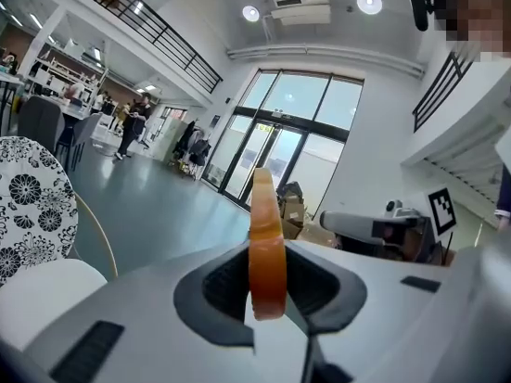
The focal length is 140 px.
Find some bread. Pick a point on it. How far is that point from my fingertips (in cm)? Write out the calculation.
Where the fingertips would meet: pixel (272, 237), depth ~ 11.0 cm
Bread: pixel (266, 248), depth ~ 8.6 cm
Forward = object depth - fingertip depth = 8.6 - 11.0 = -2.4 cm
Right of the fingertips ~ -0.5 cm
Down from the fingertips ~ -0.3 cm
Straight-line distance = sqrt(forward**2 + right**2 + down**2) = sqrt((-2.4)**2 + (-0.5)**2 + (-0.3)**2) = 2.5 cm
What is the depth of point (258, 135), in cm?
368.6
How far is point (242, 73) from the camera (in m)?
4.056
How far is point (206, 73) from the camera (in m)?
3.892
